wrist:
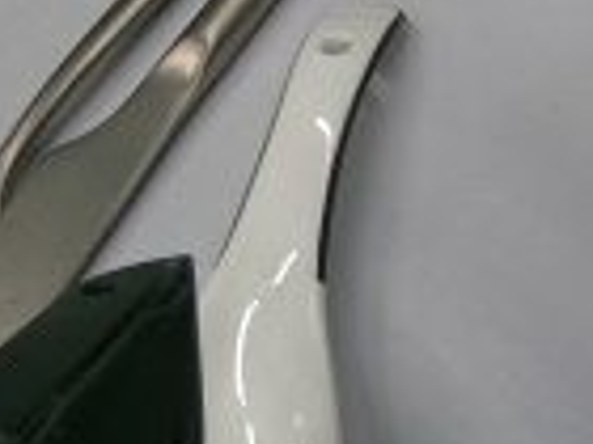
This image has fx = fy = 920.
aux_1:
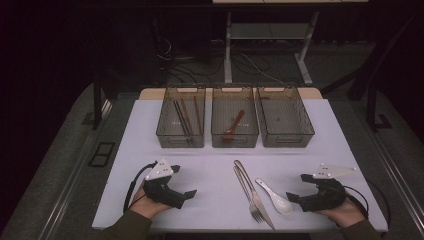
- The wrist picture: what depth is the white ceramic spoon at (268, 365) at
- 14.3 centimetres.
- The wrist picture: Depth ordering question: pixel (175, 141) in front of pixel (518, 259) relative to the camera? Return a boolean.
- False
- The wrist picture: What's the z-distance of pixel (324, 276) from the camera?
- 14.7 centimetres.
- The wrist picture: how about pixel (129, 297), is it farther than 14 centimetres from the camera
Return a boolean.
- False
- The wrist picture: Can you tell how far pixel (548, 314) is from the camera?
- 14.3 centimetres.
